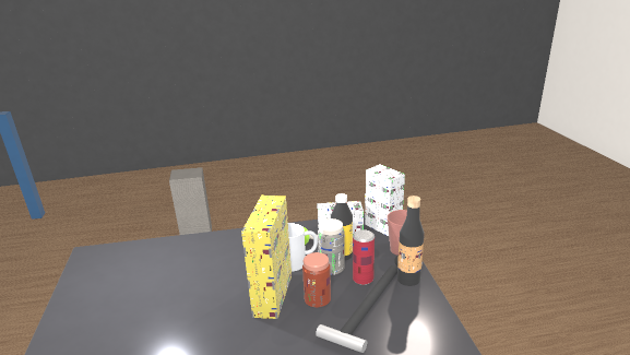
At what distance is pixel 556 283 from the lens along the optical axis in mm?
2450

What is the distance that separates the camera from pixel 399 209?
1412 millimetres

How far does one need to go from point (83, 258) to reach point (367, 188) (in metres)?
0.787

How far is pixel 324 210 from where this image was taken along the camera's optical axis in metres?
1.421

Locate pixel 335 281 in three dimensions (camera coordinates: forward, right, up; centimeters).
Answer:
(123.7, 5.3, -26.3)

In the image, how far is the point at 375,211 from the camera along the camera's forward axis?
1.432 metres

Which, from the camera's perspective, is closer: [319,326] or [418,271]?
[319,326]

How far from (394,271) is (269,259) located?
0.352 meters

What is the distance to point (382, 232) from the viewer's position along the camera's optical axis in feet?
4.701

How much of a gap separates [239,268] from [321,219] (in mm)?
266

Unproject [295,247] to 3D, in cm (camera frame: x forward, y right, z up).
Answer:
(125.7, -4.9, -17.8)

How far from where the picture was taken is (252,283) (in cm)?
108.6

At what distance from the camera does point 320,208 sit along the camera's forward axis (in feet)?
4.705

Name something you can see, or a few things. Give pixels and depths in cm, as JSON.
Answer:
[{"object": "hammer", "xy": [357, 317], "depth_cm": 107.4}, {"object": "can", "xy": [363, 257], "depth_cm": 117.7}, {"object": "box", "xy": [382, 196], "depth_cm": 138.7}]

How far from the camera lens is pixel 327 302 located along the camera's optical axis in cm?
114.5

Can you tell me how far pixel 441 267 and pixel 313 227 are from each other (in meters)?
1.389
